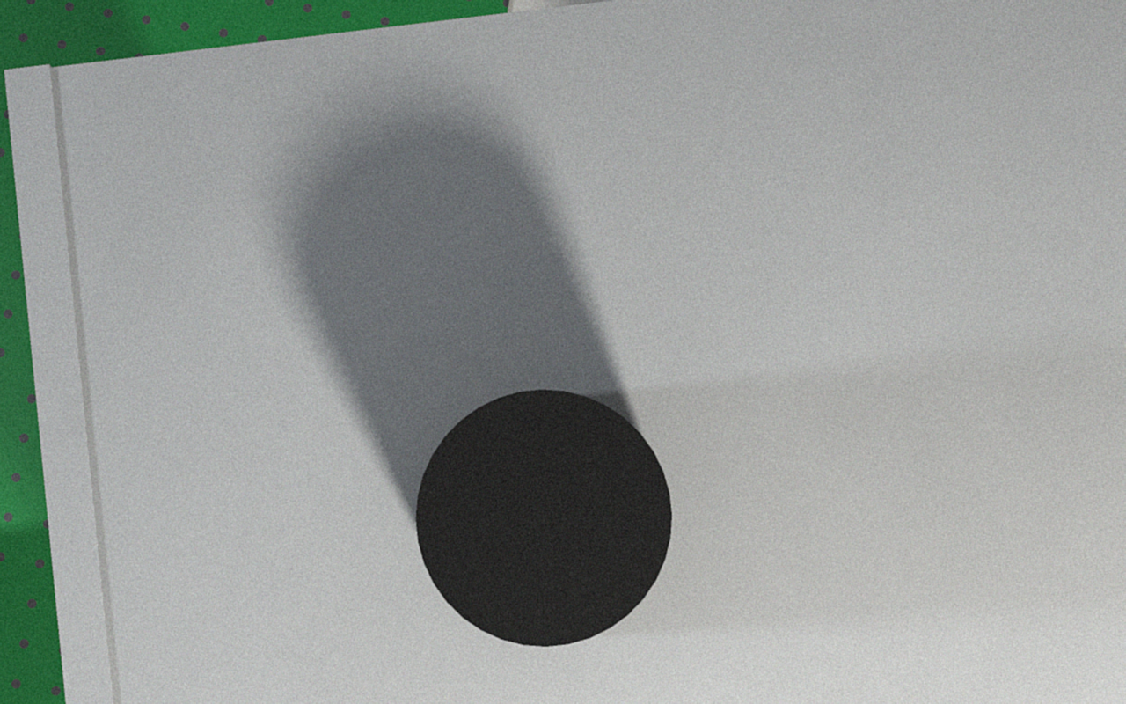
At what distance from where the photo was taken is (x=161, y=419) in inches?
15.24

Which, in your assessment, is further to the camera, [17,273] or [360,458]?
[17,273]

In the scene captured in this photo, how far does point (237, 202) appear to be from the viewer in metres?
0.391

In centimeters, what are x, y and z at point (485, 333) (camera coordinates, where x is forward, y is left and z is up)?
(38.9, 1.5, 0.4)

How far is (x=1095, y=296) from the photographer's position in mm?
389

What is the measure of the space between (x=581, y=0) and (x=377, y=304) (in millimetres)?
357

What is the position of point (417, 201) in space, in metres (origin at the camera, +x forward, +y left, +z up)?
(0.391, 0.029, 0.030)

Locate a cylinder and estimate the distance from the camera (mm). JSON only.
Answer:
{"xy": [544, 517], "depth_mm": 357}

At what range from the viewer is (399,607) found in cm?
38.4

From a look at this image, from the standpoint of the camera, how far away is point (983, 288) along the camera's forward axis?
0.389 m

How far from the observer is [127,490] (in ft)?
1.266

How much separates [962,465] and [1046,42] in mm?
86

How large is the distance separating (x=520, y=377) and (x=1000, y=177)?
0.103 m

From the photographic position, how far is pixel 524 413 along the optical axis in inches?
14.11

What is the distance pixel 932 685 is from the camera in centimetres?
38.2

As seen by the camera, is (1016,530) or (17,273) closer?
(1016,530)

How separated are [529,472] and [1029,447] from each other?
10.2 centimetres
